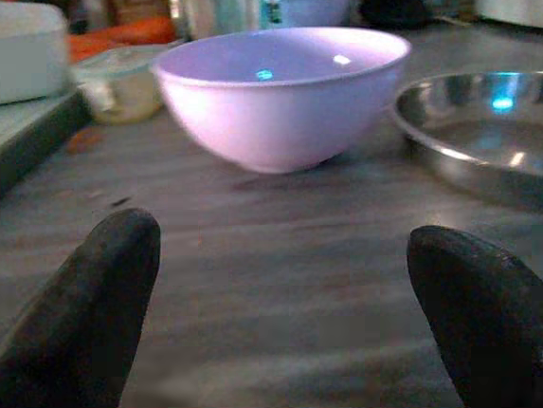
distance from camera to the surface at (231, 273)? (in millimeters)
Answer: roughly 153 millimeters
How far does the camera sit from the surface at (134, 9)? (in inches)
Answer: roughly 23.3 inches
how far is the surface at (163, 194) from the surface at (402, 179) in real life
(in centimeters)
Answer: roughly 12.8 centimeters
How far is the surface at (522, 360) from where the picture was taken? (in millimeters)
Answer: roughly 61 millimeters
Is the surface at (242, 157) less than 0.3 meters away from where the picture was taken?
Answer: yep
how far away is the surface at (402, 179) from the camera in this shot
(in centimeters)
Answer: roughly 20.3 centimeters
